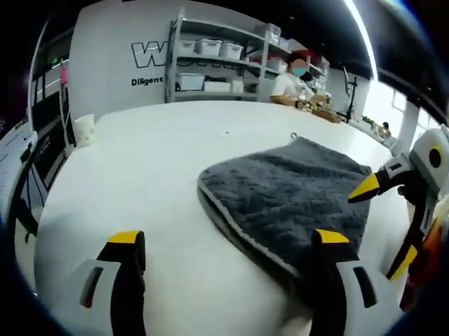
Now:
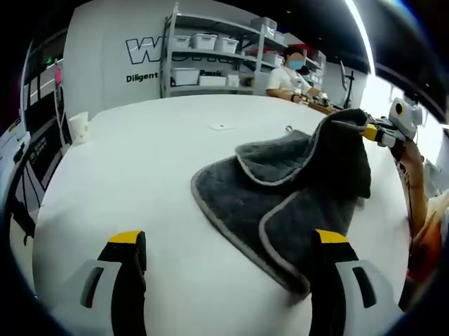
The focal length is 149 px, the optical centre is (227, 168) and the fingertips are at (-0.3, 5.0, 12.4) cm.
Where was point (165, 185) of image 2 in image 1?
[169, 187]
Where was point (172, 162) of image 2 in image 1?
[178, 165]
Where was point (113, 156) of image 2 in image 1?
[118, 158]
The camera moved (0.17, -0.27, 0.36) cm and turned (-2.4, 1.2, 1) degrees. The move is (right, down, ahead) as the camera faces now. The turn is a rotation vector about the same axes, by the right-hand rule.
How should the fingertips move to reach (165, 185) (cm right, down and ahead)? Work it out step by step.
In image 1: (169, 187)
Lens distortion: small
Without the rotation = (169, 187) rotated by (2.4, -1.2, -1) degrees = (166, 182)
Shift in y = 182 - 185 = -3 px, too small to triangulate
Depth by eye: about 19.7 cm
Right of the camera: about -8.8 cm
Down from the camera: about 2.4 cm
Offset = (right, down, depth) - fingertips = (-8.8, 2.4, 19.7) - (-0.3, 5.0, 12.4) = (-8.5, -2.6, 7.3) cm
Between the fingers? no
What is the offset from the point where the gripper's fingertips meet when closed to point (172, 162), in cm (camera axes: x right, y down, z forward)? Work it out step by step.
In image 1: (178, 165)
Lens distortion: small
Without the rotation = (178, 165) rotated by (2.4, -1.2, -1) degrees = (174, 160)
Shift in x = 174 - 172 = 2 px, too small to triangulate
Depth by eye: about 24.4 cm
Right of the camera: about -9.3 cm
Down from the camera: about -1.1 cm
Offset = (right, down, depth) - fingertips = (-9.3, -1.1, 24.4) - (-0.3, 5.0, 12.4) = (-9.0, -6.1, 12.0) cm
Between the fingers? no
